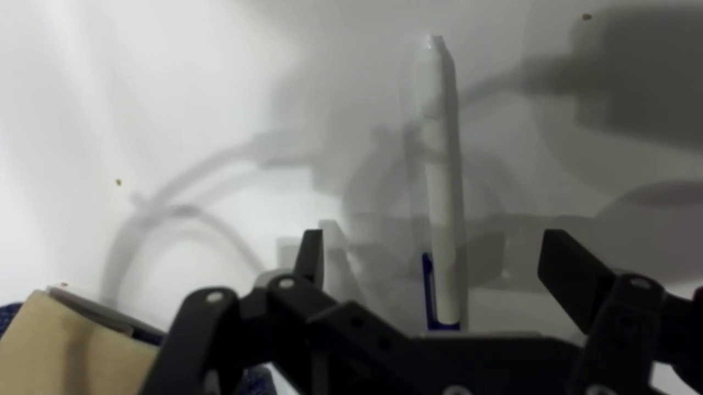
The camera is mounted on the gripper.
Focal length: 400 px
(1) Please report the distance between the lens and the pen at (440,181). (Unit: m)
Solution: Around 0.166 m.
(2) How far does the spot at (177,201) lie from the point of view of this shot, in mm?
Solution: Looks like 172 mm.
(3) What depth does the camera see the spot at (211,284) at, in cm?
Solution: Close to 18.5 cm.
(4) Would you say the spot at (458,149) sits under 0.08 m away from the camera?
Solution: no
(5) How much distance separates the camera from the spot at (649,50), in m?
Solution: Estimated at 0.150 m.
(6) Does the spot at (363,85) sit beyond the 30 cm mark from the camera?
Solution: no
